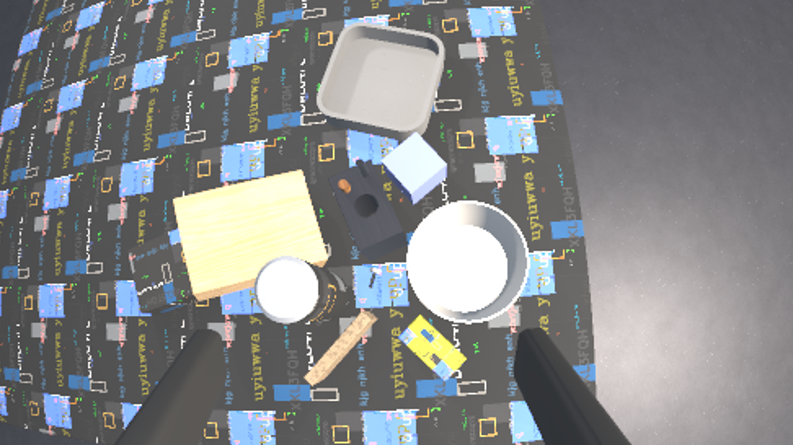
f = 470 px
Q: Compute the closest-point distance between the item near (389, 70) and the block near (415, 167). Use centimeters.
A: 1.0 cm
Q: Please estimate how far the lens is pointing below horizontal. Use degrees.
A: 78°
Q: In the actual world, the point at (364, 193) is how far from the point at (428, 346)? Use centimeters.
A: 15.8 cm
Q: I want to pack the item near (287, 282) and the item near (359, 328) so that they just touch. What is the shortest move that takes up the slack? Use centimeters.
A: 2.0 cm
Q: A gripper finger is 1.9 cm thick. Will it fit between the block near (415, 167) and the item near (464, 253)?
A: Yes
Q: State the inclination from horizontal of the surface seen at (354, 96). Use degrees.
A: 0°
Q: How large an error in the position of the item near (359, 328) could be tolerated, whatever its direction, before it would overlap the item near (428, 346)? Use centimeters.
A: 2.9 cm
